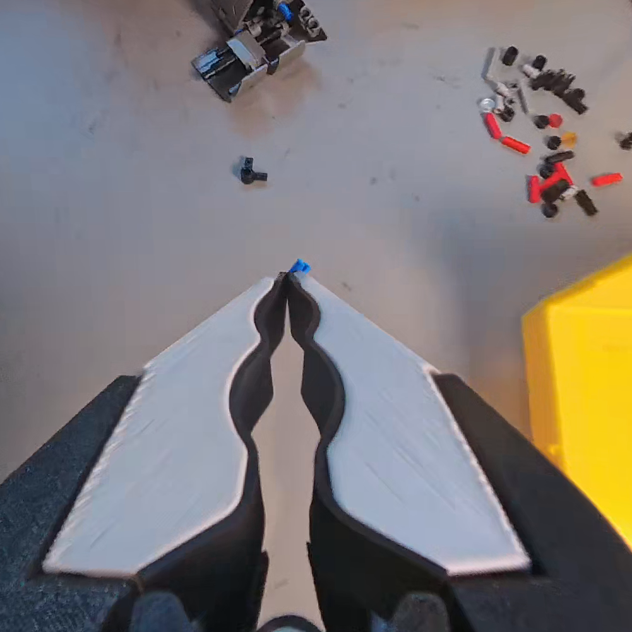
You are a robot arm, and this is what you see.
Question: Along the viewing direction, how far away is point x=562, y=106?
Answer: 32.3 cm

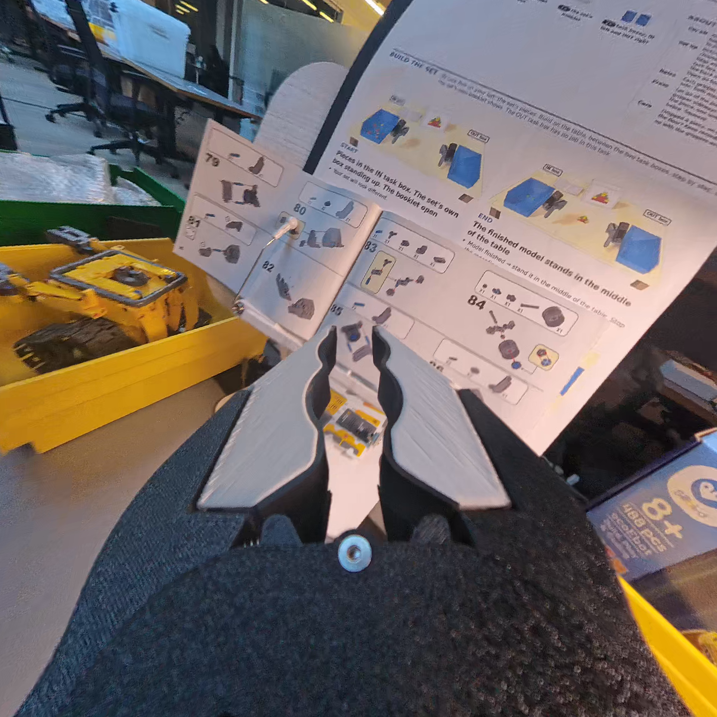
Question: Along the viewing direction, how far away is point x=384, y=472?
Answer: 8.3 cm

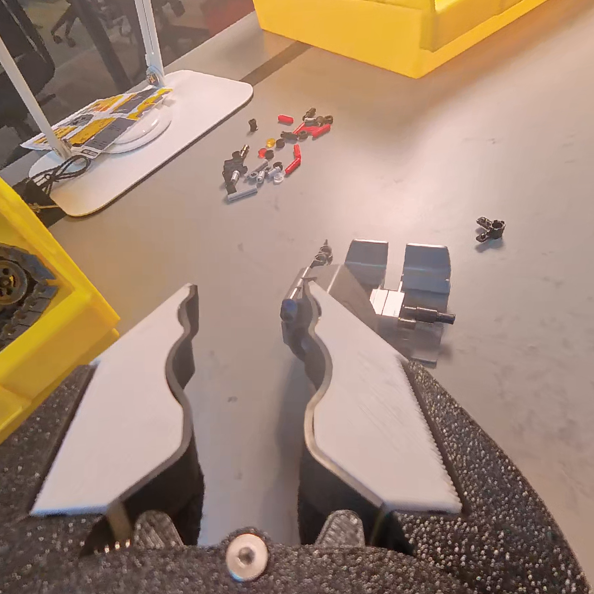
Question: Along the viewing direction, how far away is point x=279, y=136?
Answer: 33.0 cm

